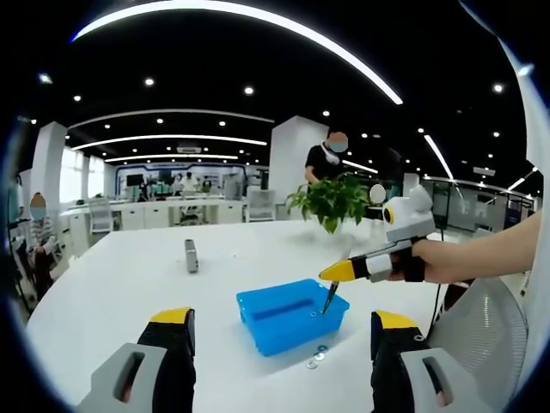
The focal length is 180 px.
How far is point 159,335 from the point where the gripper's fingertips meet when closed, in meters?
0.09

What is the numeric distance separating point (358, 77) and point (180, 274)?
9.351 ft

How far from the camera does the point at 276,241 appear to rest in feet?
2.74

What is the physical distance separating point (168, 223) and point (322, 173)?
7.008 feet

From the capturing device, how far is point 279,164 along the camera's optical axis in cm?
353.1

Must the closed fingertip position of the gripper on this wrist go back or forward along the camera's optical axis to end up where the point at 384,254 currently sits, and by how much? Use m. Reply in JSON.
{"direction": "forward", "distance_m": 0.087}

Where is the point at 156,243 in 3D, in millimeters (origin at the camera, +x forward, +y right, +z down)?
(644, -560, 84)

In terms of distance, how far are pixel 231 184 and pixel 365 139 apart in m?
3.28

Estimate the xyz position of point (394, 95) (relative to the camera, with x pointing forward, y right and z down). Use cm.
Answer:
(147.3, 130.8, -155.9)

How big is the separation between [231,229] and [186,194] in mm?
4278

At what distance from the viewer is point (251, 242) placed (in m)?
0.79

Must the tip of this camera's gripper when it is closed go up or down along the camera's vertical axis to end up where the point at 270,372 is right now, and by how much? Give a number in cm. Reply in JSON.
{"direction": "down", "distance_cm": 14.2}

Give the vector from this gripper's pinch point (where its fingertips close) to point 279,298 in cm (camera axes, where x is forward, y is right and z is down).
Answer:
(22.0, -1.5, 8.7)

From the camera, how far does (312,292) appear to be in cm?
36.1

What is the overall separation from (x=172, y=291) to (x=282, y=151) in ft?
11.53

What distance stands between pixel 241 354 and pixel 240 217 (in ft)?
8.71

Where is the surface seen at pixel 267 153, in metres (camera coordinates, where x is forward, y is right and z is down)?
(5.204, -0.537, -2.154)

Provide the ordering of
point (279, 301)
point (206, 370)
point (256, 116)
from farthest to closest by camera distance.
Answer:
point (256, 116)
point (279, 301)
point (206, 370)

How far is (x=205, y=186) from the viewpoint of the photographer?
4.93 meters

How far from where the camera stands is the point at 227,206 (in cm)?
267.3

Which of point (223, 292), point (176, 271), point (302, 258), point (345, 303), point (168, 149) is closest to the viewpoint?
point (345, 303)

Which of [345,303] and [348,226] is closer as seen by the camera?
[345,303]

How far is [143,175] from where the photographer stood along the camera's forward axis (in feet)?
12.44

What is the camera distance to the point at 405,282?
43.9 centimetres

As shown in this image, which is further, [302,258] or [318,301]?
[302,258]

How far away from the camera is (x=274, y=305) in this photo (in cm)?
33.0

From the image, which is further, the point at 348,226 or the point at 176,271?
the point at 348,226
